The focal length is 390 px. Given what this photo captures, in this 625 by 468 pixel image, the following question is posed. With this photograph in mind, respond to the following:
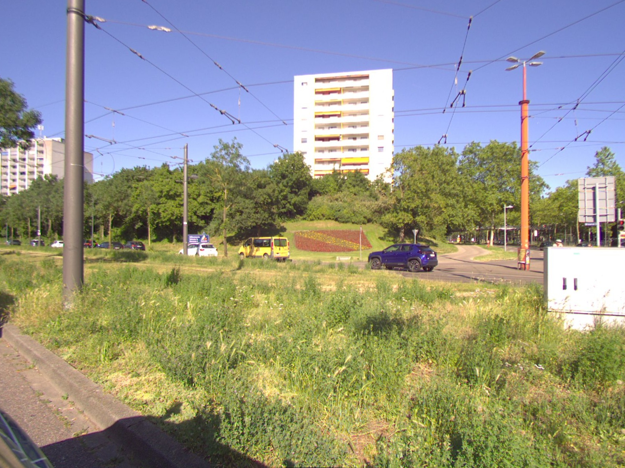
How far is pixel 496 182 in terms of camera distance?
69432 mm

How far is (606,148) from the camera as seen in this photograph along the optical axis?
53507 mm

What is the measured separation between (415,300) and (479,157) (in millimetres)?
69700

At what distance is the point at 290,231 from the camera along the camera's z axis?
2022 inches

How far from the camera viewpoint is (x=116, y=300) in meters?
7.34

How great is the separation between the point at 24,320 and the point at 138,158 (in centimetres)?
2213

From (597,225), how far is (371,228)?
27008mm

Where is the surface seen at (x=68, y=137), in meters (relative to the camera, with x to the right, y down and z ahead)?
(-4.36, -1.69, 7.00)

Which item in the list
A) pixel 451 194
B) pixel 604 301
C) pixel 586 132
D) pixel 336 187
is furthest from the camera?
pixel 451 194

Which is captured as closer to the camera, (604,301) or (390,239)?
(604,301)

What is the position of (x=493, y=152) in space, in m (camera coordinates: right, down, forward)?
(33.06, -14.54, 70.96)

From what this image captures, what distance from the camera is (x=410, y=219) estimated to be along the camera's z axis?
4374cm

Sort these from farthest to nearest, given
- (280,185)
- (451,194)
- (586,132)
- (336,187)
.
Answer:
(451,194) → (336,187) → (280,185) → (586,132)

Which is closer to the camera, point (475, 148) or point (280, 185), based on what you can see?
point (280, 185)

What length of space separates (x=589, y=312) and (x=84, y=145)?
928 cm

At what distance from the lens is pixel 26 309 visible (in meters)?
6.72

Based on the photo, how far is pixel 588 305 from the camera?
250 inches

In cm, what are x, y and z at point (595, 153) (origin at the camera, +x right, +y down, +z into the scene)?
(3967, -1094, 5427)

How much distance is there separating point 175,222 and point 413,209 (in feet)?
108

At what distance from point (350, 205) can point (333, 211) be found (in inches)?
103

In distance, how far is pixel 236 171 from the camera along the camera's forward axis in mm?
25453

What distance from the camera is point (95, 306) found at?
6931 millimetres

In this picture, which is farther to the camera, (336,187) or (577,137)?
(336,187)
